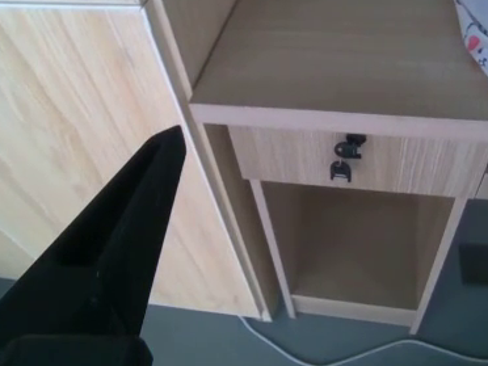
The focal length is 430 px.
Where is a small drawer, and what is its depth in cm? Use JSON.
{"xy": [433, 167], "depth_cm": 49.4}
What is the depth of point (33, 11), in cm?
39.0
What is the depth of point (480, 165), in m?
0.483
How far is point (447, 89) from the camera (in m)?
0.444
